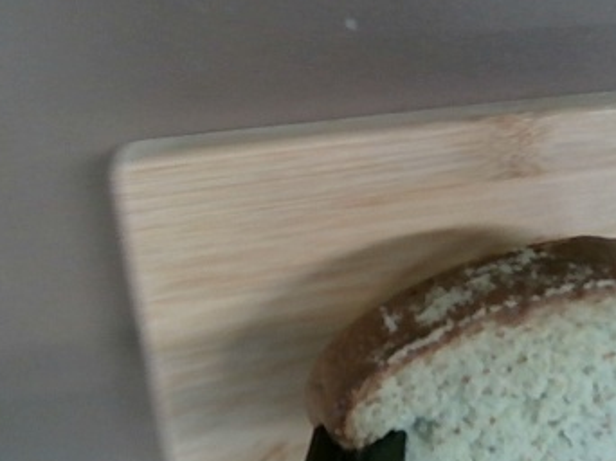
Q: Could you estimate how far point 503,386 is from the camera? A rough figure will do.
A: 0.15 meters
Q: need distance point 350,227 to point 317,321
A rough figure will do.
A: 0.03 meters
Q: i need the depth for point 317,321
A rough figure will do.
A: 0.19 meters
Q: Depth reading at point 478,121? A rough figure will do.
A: 0.18 meters
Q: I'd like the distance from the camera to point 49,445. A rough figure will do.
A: 0.20 meters
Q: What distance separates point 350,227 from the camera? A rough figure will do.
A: 0.18 meters
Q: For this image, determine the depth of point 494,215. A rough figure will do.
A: 0.19 meters
